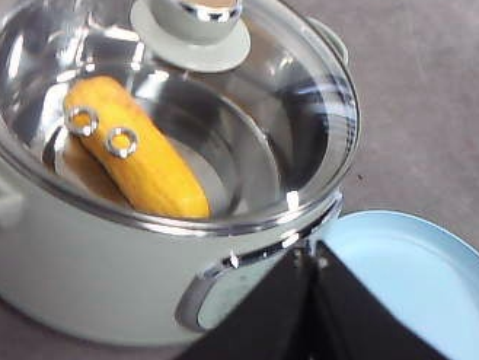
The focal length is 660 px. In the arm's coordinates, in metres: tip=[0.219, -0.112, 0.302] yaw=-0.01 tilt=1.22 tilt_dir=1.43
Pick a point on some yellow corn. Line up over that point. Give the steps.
Yellow corn: pixel (155, 178)
Where the gripper would land: below the picture
Gap right in the picture ≈ -0.028 m
Gap up in the picture ≈ 0.194 m
Picture right, in the arm's axes = (cos(yaw), sin(yaw)) = (cos(-0.01), sin(-0.01)) = (1.000, -0.010)
Picture up, in the arm's axes = (-sin(yaw), cos(yaw)) = (0.010, 1.000)
Move = gap right × picture right + gap up × picture up = -0.028 × (1.000, -0.010) + 0.194 × (0.010, 1.000) = (-0.026, 0.194) m
Target = tip + move = (0.219, -0.112) + (-0.026, 0.194) = (0.193, 0.082) m
Length of the move = √((-0.026)² + 0.194²) = 0.196 m
Lined up to begin with (within 0.02 m)? 0.196 ≥ 0.02, so no
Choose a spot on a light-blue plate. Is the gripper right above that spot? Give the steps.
Light-blue plate: pixel (438, 287)
Where the gripper would land: below the picture
Gap right in the picture ≈ 0.213 m
Gap up in the picture ≈ 0.230 m
Picture right, in the arm's axes = (cos(yaw), sin(yaw)) = (cos(-0.01), sin(-0.01)) = (1.000, -0.010)
Picture up, in the arm's axes = (-sin(yaw), cos(yaw)) = (0.010, 1.000)
Move = gap right × picture right + gap up × picture up = 0.213 × (1.000, -0.010) + 0.230 × (0.010, 1.000) = (0.215, 0.228) m
Target = tip + move = (0.219, -0.112) + (0.215, 0.228) = (0.434, 0.116) m
Length of the move = √(0.215² + 0.228²) = 0.313 m
Lined up (within 0.02 m)? 0.313 ≥ 0.02, so no
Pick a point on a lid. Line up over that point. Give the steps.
Lid: pixel (242, 83)
Where the gripper would land: below the picture
Gap right in the picture ≈ 0.019 m
Gap up in the picture ≈ 0.310 m
Picture right, in the arm's axes = (cos(yaw), sin(yaw)) = (cos(-0.01), sin(-0.01)) = (1.000, -0.010)
Picture up, in the arm's axes = (-sin(yaw), cos(yaw)) = (0.010, 1.000)
Move = gap right × picture right + gap up × picture up = 0.019 × (1.000, -0.010) + 0.310 × (0.010, 1.000) = (0.022, 0.310) m
Target = tip + move = (0.219, -0.112) + (0.022, 0.310) = (0.241, 0.198) m
Length of the move = √(0.022² + 0.310²) = 0.311 m
Lined up to begin with (within 0.02 m)? 0.311 ≥ 0.02, so no
